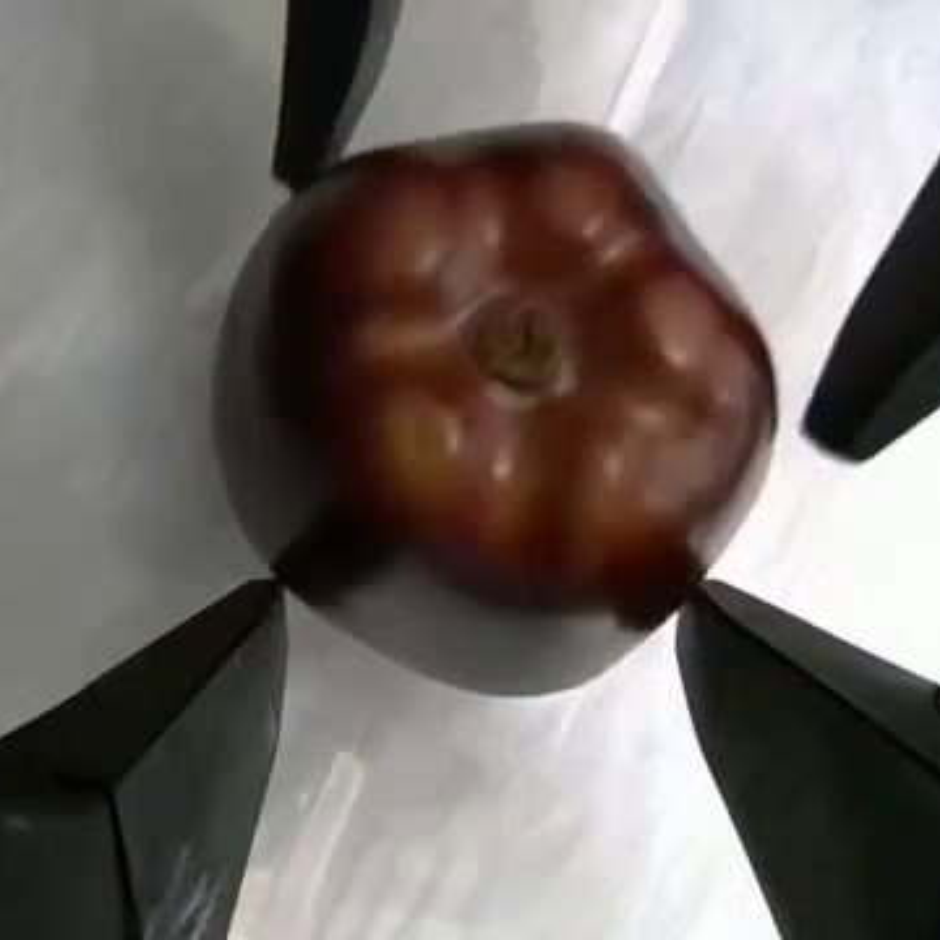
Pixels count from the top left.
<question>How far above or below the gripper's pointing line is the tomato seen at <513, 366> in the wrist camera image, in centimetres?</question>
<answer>up by 3.7</answer>
